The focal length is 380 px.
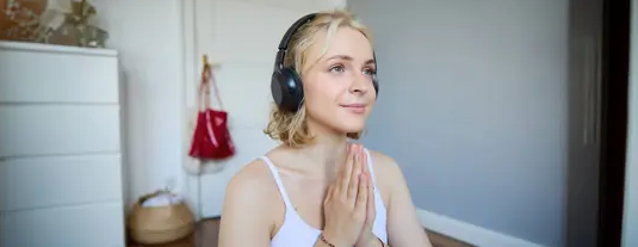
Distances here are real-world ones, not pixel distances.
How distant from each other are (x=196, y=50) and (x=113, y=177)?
3.20ft

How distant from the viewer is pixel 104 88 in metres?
1.70

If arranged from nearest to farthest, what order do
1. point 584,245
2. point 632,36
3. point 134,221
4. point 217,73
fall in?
1. point 632,36
2. point 584,245
3. point 134,221
4. point 217,73

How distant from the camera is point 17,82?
5.05 feet

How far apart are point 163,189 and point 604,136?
2239 mm

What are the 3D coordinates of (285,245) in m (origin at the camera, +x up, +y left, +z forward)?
(-0.19, 0.05, 0.61)

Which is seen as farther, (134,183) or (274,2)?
(274,2)

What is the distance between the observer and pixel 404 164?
2.31 m

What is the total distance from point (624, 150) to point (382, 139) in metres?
1.36

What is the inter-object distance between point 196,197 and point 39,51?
1.22 meters

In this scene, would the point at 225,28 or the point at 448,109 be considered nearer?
the point at 448,109

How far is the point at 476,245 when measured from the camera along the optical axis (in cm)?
193

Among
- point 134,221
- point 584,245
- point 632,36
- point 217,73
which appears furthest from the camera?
point 217,73

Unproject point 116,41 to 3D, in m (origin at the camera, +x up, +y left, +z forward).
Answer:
(0.47, 1.16, 2.16)

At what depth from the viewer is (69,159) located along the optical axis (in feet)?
5.43

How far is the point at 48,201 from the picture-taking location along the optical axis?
162 centimetres

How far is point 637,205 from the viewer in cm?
117

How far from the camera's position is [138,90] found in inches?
88.6

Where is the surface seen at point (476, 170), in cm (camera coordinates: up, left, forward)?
(-23, -79, 192)

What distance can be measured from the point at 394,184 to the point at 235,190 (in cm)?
33

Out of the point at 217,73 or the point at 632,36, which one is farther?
the point at 217,73

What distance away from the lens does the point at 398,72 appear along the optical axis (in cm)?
231

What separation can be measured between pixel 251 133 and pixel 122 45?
0.95 meters
